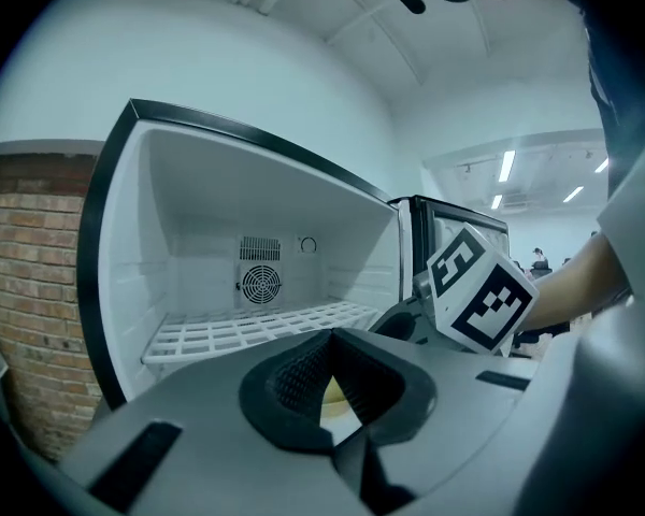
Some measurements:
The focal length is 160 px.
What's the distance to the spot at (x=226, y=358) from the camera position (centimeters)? 6.7 cm
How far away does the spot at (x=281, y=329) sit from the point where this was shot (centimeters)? 21.4 cm
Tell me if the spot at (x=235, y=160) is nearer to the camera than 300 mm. Yes
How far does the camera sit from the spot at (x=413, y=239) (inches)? 11.0 in
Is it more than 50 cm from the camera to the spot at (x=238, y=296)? No
